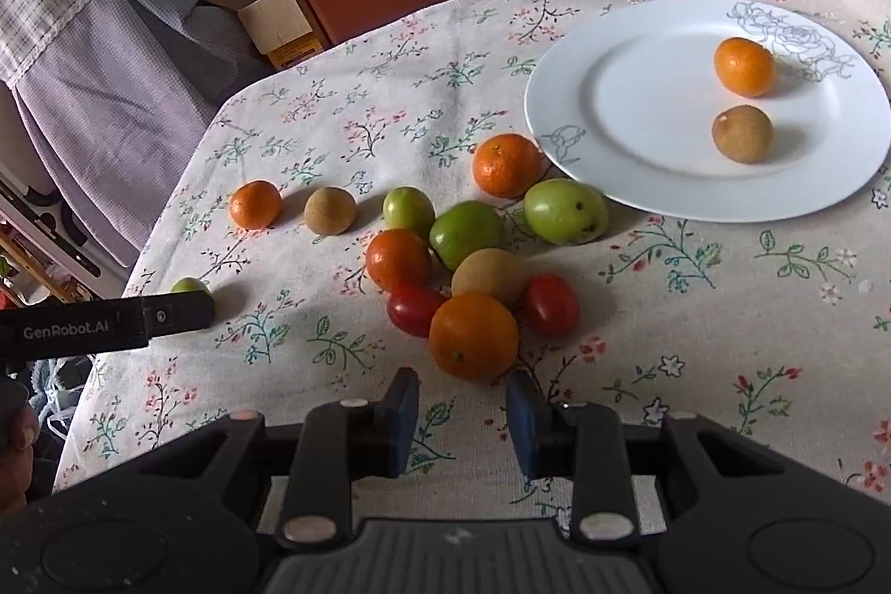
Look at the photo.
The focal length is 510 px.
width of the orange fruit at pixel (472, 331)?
Probably around 3 centimetres.
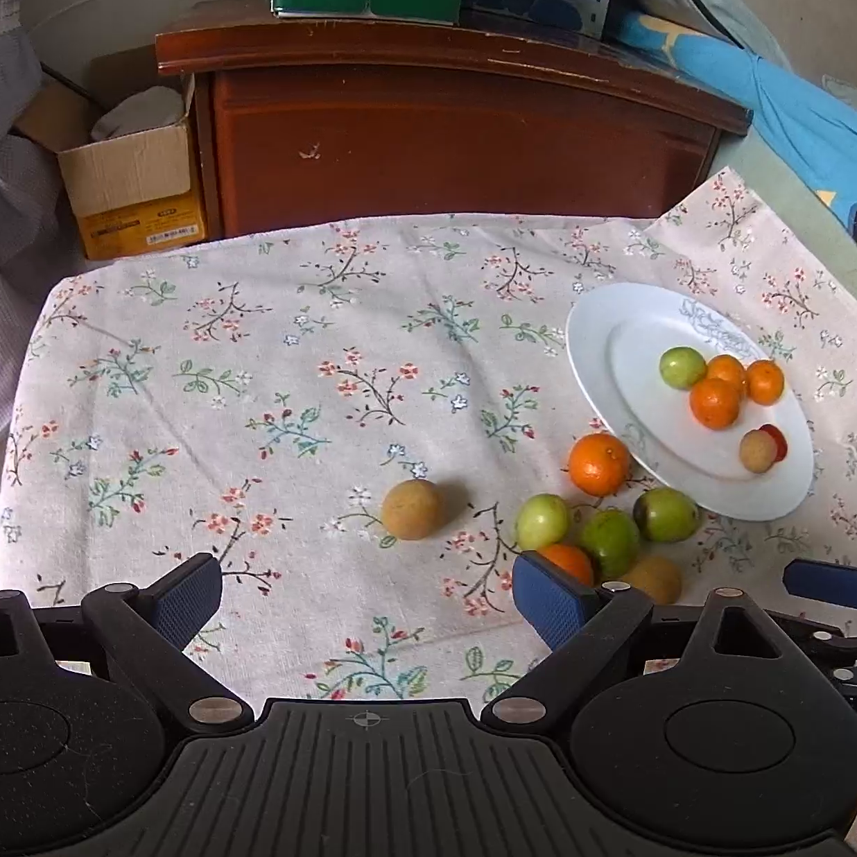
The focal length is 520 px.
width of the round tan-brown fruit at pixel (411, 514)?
Probably around 3 centimetres.
